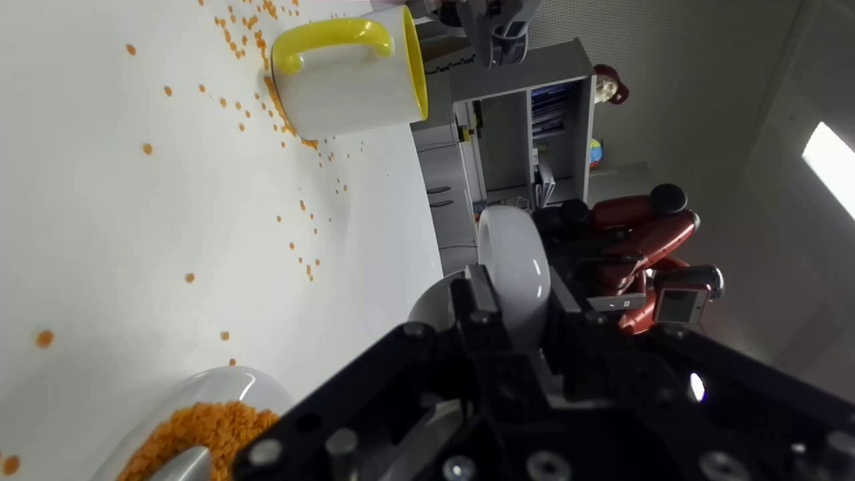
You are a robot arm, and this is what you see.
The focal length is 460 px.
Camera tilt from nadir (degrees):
81 degrees
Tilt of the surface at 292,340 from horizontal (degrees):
0 degrees
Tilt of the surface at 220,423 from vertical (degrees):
88 degrees
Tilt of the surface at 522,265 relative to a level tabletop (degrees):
75 degrees
